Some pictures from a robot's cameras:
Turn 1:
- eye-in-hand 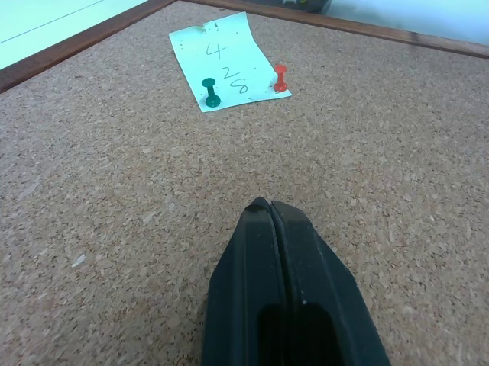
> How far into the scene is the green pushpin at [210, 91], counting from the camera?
5.9 in
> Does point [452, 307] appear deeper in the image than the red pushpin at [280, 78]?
no
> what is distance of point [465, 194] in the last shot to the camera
4.6 in
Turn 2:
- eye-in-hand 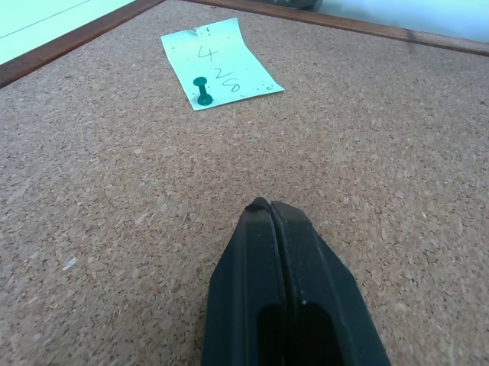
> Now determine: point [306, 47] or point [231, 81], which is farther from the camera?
point [306, 47]
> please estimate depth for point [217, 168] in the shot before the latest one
4.8 in
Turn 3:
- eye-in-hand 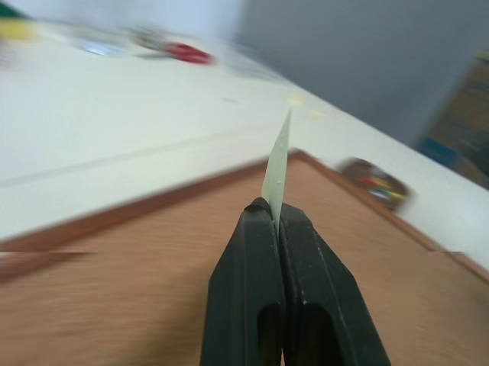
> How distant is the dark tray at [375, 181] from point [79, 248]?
13.1 in
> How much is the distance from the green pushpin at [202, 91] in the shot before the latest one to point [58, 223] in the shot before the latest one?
3.6 in
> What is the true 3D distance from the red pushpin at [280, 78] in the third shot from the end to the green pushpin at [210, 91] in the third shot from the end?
1.5 in
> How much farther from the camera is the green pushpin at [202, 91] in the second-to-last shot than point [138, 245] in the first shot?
2.2 in
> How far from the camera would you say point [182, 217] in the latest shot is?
9.0 in
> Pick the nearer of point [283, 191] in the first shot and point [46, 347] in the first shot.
point [46, 347] in the first shot
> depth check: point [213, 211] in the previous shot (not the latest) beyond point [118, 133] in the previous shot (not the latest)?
no
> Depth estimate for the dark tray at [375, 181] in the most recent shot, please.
14.8 in
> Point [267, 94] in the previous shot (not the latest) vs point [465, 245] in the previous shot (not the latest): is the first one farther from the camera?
yes
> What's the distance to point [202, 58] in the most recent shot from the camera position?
24.6 in
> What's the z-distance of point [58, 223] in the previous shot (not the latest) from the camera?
4.0 in
